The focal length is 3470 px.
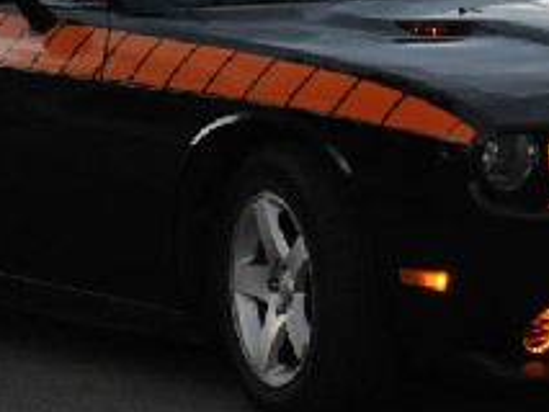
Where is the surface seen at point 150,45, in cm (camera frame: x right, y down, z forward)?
(-29, -38, 823)

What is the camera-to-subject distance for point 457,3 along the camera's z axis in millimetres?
8500

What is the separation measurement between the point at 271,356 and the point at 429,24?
91cm

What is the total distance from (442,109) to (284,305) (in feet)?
2.14

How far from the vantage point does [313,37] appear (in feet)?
26.2

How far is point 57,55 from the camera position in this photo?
8.47 meters

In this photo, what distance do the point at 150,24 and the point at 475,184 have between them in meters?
1.31

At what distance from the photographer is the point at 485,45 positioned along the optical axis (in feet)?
25.7

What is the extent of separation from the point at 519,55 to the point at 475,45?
0.49 ft

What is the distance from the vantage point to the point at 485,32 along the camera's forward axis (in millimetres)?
8002

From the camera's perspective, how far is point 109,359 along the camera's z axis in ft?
28.8

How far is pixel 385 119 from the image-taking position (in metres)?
7.45

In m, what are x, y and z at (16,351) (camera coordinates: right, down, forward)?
(-0.66, 0.37, 8.92)

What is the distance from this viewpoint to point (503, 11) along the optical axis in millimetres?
8335

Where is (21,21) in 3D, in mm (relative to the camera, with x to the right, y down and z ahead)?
(-631, -460, 8660)

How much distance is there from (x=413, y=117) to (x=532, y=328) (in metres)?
0.52

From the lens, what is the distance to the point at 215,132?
311 inches

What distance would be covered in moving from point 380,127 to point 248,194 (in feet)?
1.53
